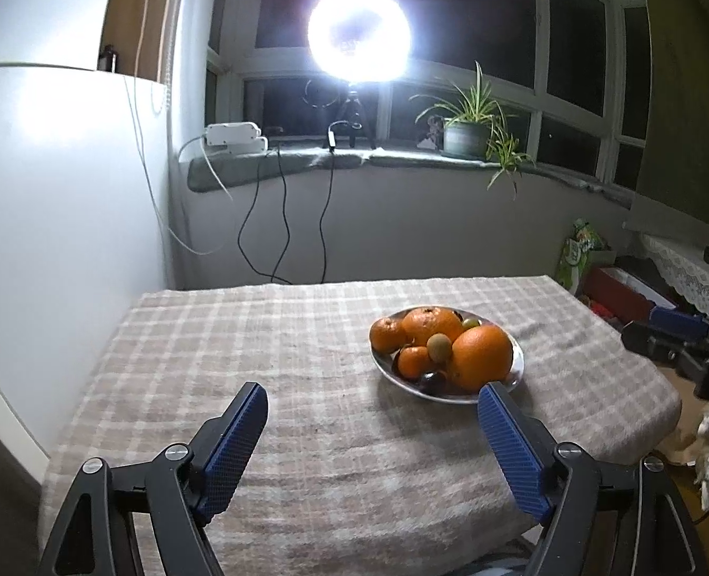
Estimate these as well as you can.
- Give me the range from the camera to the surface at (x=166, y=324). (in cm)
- 41.6 cm
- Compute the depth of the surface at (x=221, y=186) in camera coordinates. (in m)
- 0.674 m
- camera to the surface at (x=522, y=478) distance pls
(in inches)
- 2.8 in
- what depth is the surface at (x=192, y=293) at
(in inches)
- 19.6 in
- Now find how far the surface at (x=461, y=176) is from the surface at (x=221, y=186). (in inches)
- 23.4 in
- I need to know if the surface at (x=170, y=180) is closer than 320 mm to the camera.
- no
